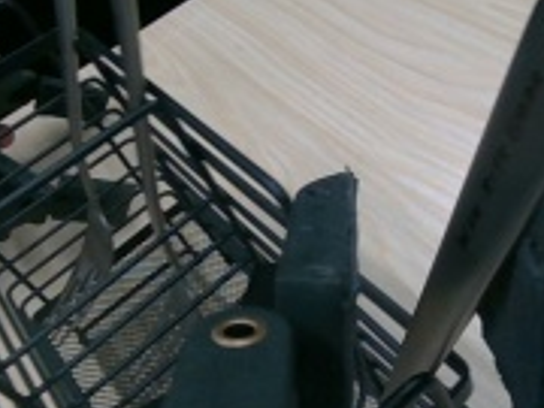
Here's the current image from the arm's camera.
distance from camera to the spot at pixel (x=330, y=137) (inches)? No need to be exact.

About 14 inches.

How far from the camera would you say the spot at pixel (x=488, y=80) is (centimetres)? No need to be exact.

34 centimetres from the camera.

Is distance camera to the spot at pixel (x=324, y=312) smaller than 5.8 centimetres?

No

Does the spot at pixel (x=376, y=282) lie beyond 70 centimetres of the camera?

No

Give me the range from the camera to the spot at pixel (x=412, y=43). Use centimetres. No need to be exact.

Maybe 38 centimetres.

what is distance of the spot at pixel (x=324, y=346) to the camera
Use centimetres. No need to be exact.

It's roughly 8 centimetres from the lens.

